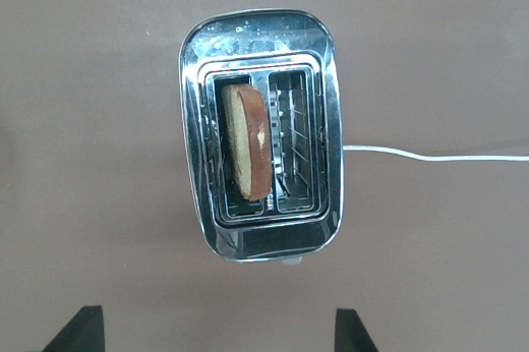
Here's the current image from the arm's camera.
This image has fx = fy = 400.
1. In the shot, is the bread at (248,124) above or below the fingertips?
above
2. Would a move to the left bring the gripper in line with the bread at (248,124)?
nope
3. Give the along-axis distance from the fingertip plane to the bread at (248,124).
17.1 cm
